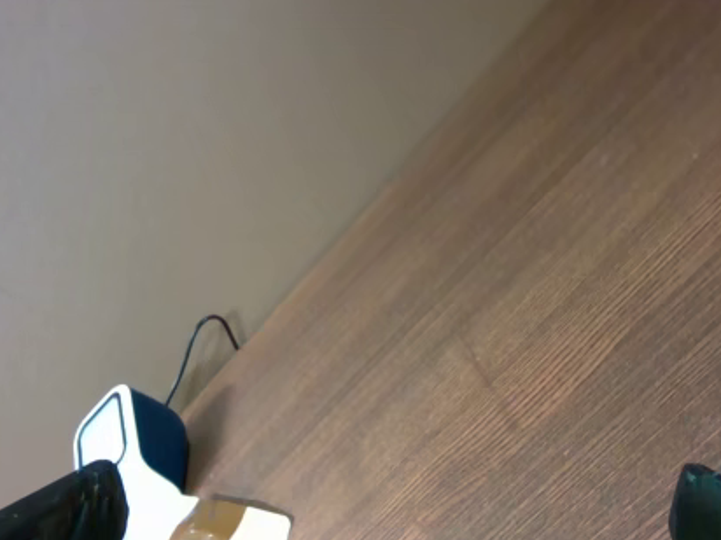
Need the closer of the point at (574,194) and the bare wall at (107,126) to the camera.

point at (574,194)

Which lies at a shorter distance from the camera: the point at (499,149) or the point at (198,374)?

point at (499,149)

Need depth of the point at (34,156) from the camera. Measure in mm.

545

